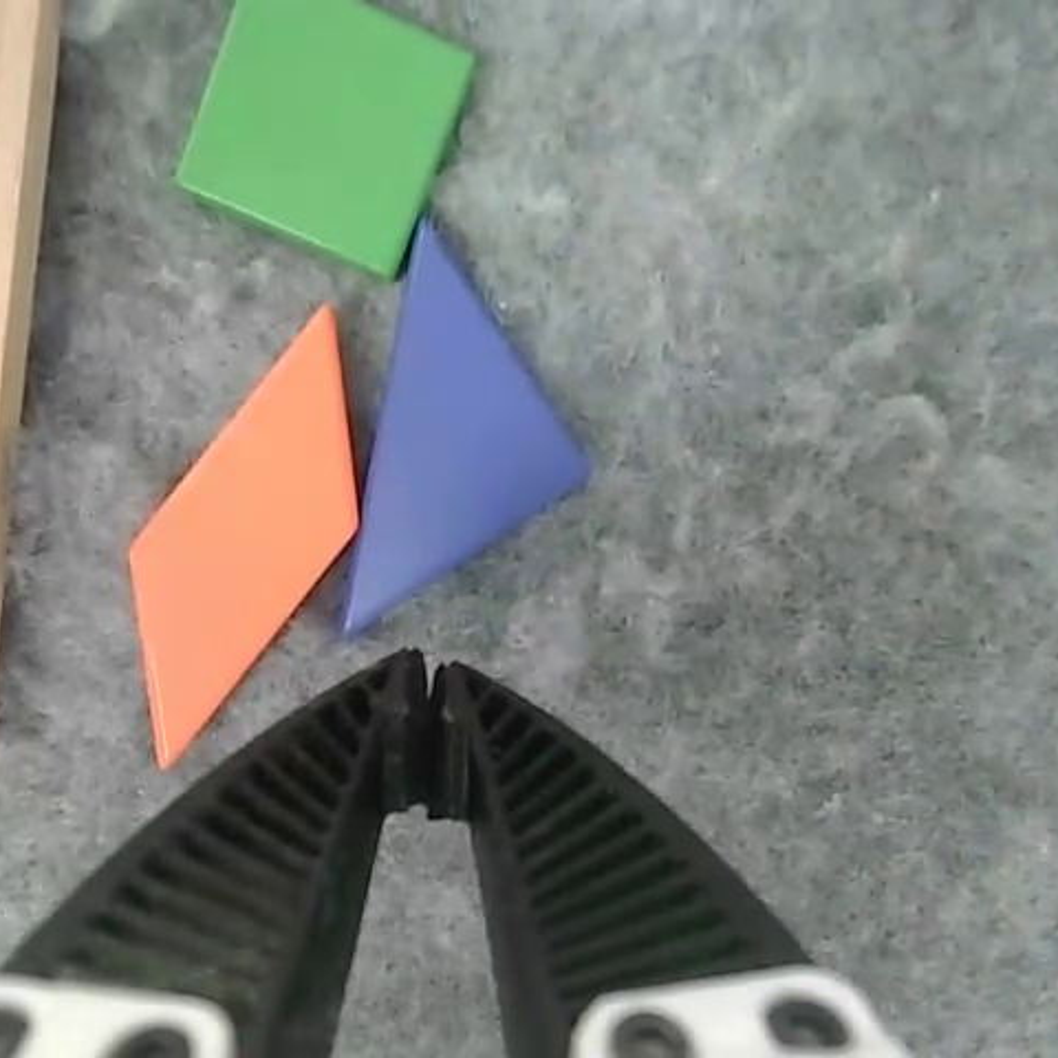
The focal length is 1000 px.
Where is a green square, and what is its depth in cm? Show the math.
Location: (331, 102)
Opposite edges: (209, 74), (438, 166)
Apparent span = sqrt((438 - 209)^2 + (166 - 74)^2) = 247 px
Physical span: about 3.7 cm
Depth = focal length * physical span / apparent span = 1000 * 3.7 / 247 = 15.0 cm
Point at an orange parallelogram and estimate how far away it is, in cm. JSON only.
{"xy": [245, 541], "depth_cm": 15.7}
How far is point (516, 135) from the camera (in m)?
0.162
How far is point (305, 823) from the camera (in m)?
0.099
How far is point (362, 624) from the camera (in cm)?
16.1
